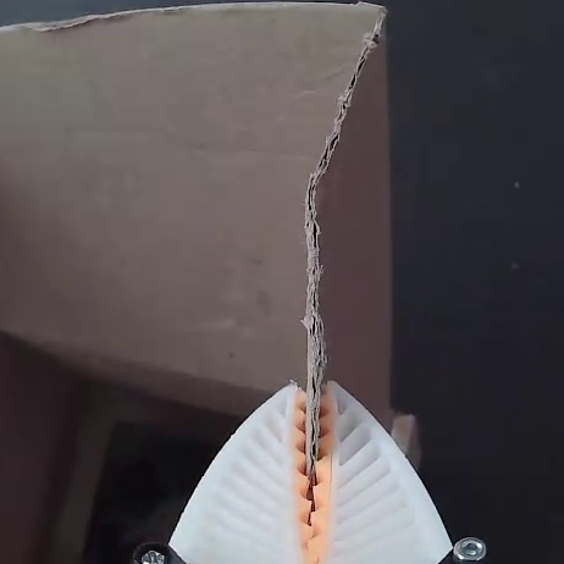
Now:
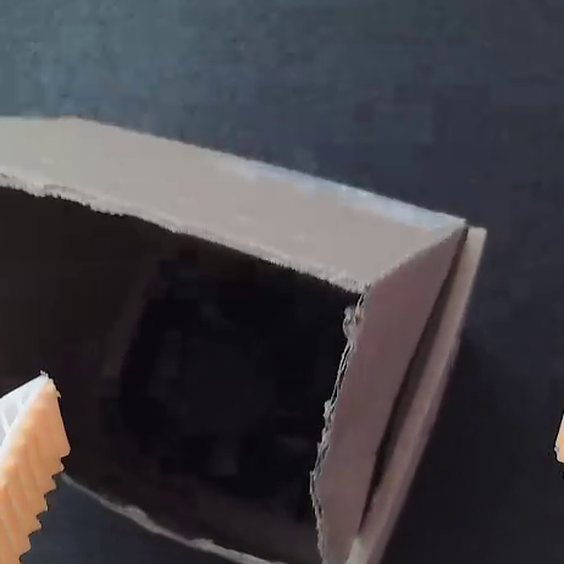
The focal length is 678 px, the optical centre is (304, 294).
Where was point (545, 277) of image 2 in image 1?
[504, 410]
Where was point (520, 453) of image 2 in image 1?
out of view
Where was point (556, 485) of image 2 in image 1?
out of view
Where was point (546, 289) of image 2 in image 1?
[506, 423]
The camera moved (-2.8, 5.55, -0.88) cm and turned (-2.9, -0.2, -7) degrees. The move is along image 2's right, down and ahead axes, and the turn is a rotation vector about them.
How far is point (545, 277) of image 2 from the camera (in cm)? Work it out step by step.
Same point in image 1: (504, 410)
Lens distortion: too large to triangulate
Depth by eye: about 29.6 cm
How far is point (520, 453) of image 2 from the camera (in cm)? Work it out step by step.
Same point in image 1: out of view, so can't triangulate
Depth by eye: about 27.1 cm
